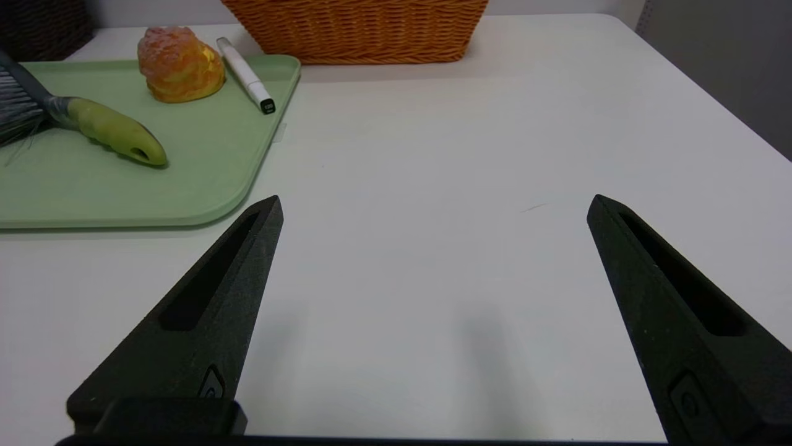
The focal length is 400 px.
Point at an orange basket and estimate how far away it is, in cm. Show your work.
Location: (365, 28)
Endpoints: (249, 32), (473, 32)
Span in pixels = 473 − 249 = 224 px
Physical span ≈ 23.6 cm
Distance from the camera = focal length × physical span ÷ span in pixels = 400 × 23.6 ÷ 224 = 42.1 cm
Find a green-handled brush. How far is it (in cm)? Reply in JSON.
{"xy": [98, 124], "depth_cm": 31.8}
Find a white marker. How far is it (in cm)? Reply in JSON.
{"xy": [245, 75], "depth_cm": 38.8}
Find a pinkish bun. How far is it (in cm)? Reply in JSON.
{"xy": [179, 62], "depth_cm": 37.0}
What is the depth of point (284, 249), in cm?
25.1
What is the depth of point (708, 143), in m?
0.318
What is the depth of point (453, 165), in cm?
30.9
